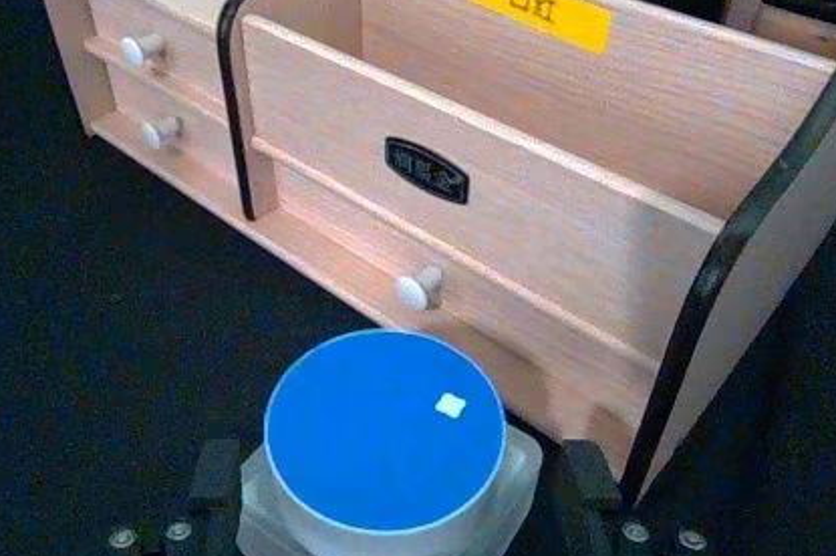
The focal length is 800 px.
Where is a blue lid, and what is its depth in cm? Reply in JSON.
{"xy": [383, 420], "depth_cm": 17.6}
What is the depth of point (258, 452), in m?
0.198
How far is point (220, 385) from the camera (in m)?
0.255
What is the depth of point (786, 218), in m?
0.188
